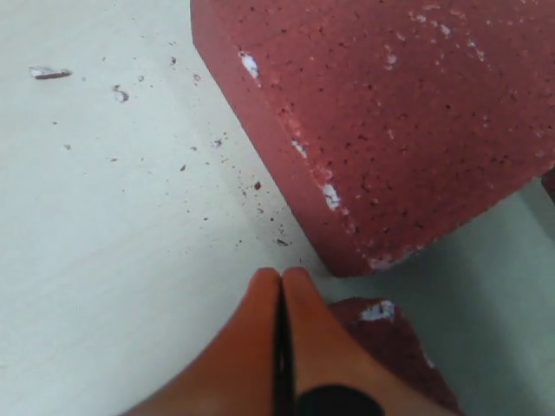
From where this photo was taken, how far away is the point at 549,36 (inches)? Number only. 6.2
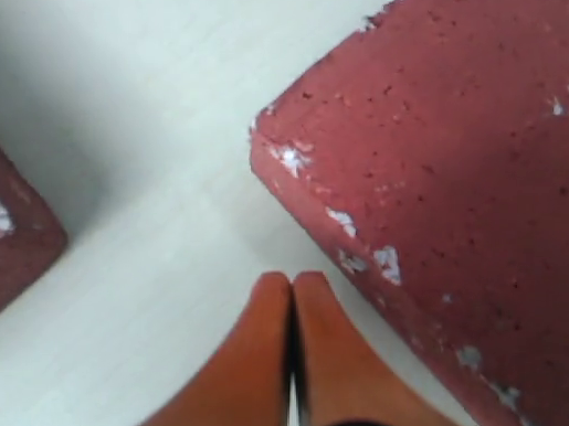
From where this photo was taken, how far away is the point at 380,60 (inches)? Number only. 4.8
